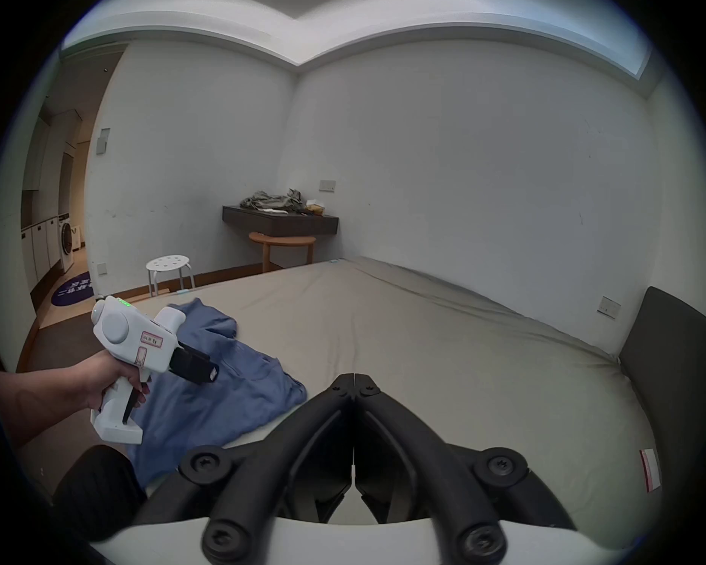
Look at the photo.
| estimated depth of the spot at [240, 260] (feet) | 6.8 |
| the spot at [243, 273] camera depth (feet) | 7.0 |
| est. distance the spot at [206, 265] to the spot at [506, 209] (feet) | 8.0 |
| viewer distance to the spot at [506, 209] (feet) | 3.1 |
